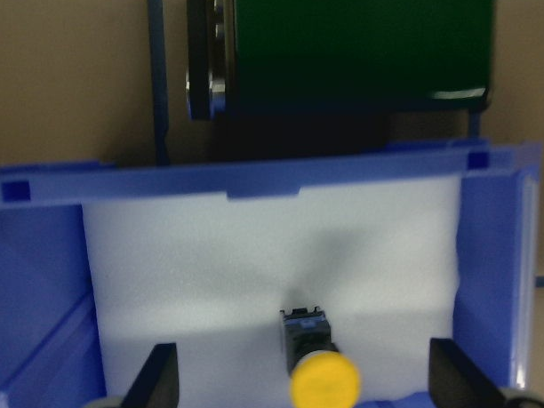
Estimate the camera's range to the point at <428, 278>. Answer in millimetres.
299 mm
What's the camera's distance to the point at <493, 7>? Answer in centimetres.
23.3 cm
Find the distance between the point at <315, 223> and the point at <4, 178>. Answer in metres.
0.188 m
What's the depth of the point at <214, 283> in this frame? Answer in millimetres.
290 mm
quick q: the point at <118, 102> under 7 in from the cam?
no
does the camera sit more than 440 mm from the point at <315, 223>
no
